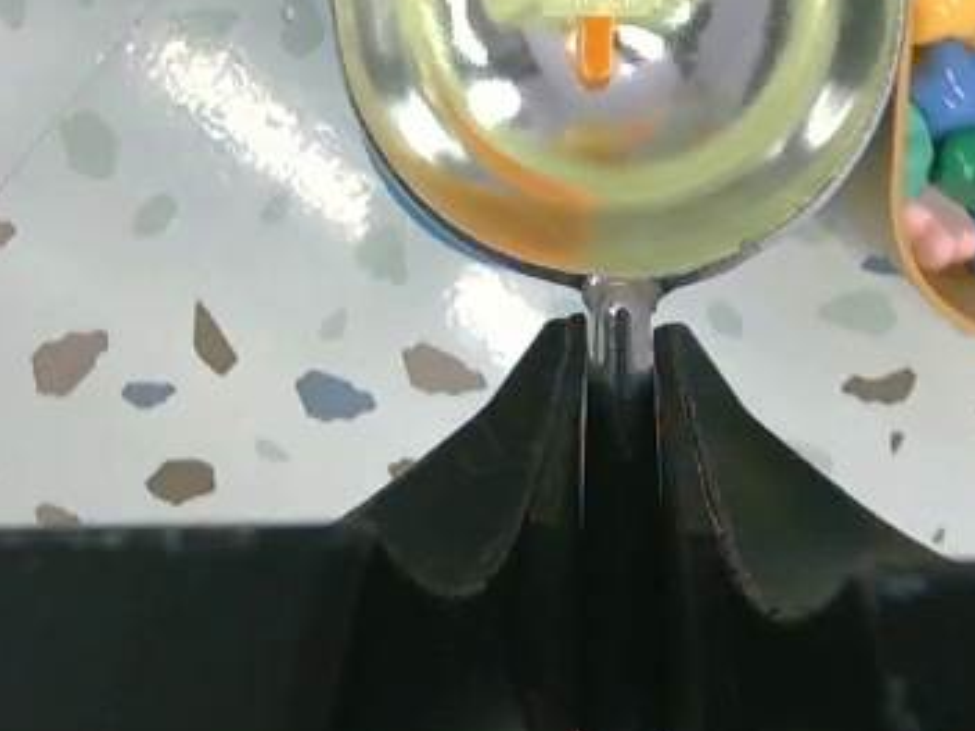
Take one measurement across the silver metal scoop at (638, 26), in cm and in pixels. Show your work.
Actual size ≈ 6.0 cm
Endpoints: (336, 26), (901, 26)
Size in the image = 901 - 336 = 565 px
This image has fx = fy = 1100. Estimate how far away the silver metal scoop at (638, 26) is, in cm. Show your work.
Depth = focal length · actual size / size in the image = 1100 · 6.0 / 565 = 11.7 cm
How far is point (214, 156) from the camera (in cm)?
23.9
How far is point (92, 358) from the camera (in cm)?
24.9
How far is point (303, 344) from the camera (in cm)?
25.5
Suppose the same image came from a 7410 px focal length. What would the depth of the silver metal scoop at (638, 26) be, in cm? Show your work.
Depth = focal length · actual size / size in the image = 7410 · 6.0 / 565 = 78.7 cm
